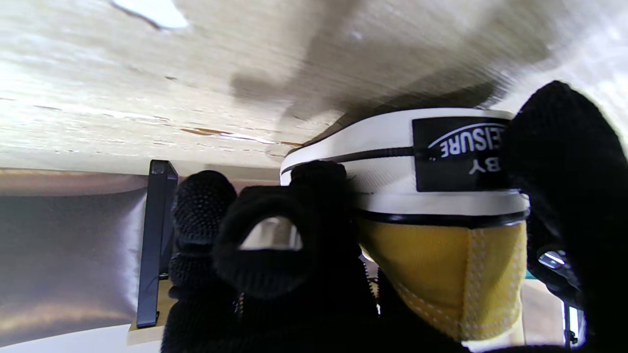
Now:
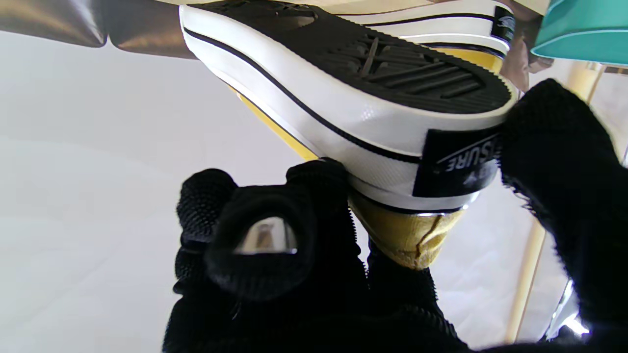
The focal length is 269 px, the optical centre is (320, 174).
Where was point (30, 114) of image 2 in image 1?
out of view
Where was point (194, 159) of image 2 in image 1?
out of view
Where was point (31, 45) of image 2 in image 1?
[93, 331]
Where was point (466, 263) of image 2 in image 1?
out of view
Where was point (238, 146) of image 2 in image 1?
out of view
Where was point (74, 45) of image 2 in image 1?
[123, 322]
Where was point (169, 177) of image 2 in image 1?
out of view
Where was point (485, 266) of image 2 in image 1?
out of view
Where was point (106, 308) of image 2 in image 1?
out of view
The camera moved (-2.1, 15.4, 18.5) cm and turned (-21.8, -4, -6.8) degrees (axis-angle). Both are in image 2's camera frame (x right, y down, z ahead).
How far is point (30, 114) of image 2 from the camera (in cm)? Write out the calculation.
Match in image 1: out of view, so can't triangulate
Depth by eye ~ 27.0 cm
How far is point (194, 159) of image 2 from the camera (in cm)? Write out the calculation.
Match in image 1: out of view, so can't triangulate
Depth by eye ~ 35.5 cm
